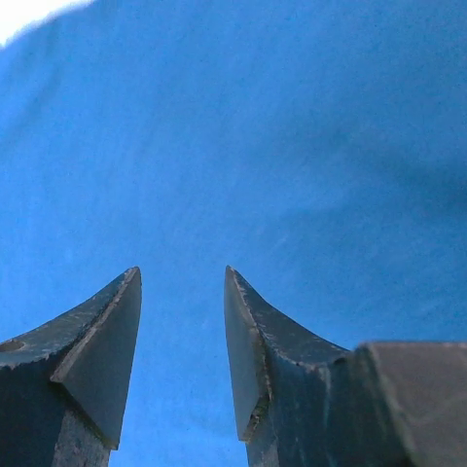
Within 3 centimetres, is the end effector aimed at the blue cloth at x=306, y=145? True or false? false
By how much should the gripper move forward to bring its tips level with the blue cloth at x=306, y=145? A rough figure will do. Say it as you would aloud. eight centimetres
